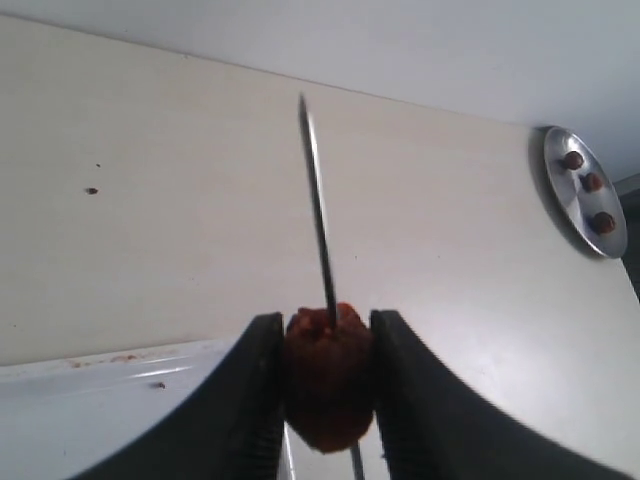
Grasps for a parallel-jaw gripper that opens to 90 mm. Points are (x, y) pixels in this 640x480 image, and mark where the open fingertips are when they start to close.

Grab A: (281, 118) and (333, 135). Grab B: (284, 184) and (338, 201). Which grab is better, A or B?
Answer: B

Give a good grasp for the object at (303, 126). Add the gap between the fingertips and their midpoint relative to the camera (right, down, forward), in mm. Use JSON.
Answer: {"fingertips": [[293, 175], [326, 184]], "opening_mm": 34, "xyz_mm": [-6, -31, 400]}

